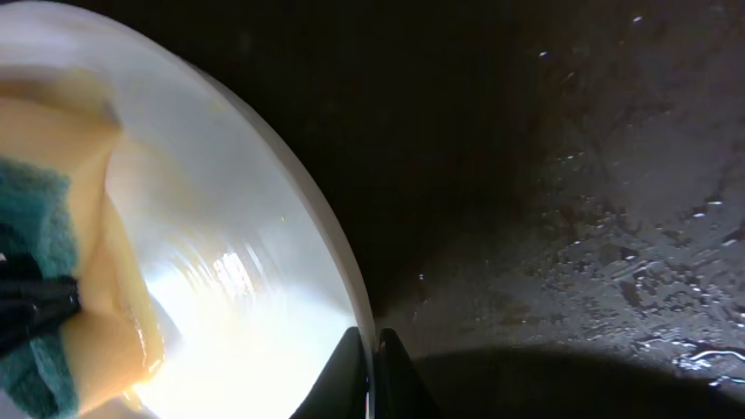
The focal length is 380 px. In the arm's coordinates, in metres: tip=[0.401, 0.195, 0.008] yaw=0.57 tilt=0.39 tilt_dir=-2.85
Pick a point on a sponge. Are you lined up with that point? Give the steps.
Sponge: at (37, 234)
Where the gripper would land: (385, 318)
Error right in the image ≈ -0.126 m
Error up in the image ≈ 0.012 m
Image right, in the arm's axes = (cos(yaw), sin(yaw)) = (cos(0.57), sin(0.57)) = (0.842, 0.540)
Image up, in the arm's axes = (-sin(yaw), cos(yaw)) = (-0.540, 0.842)
Move = error right * image right + error up * image up = -0.126 * (0.842, 0.540) + 0.012 * (-0.540, 0.842) = (-0.113, -0.058) m
New position = tip + move = (0.401, 0.195) + (-0.113, -0.058) = (0.288, 0.137) m
Distance to move = sqrt((-0.113)^2 + (-0.058)^2) = 0.127 m
Lined up (within 0.02 m)? 0.127 >= 0.02, so no
